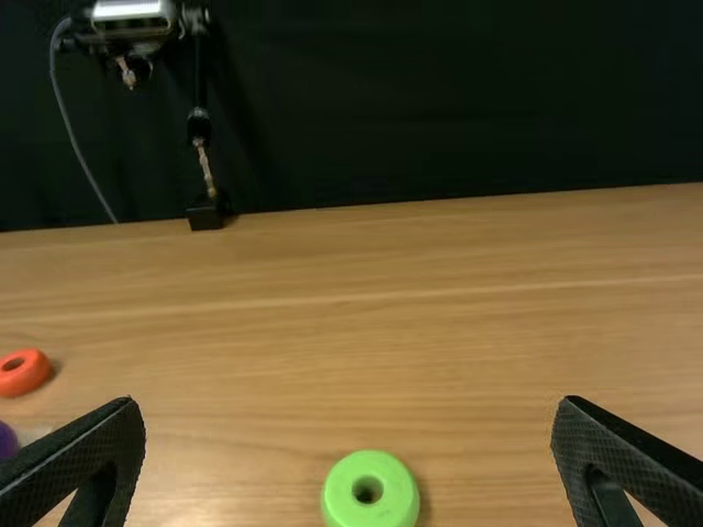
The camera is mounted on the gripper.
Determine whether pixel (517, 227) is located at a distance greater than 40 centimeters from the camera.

Yes.

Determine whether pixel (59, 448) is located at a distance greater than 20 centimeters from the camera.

No.

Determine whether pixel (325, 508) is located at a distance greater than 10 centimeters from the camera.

Yes.

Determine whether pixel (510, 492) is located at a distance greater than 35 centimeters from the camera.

No.

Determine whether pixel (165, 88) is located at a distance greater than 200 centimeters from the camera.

No.

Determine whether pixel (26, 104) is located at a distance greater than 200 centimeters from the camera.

No.

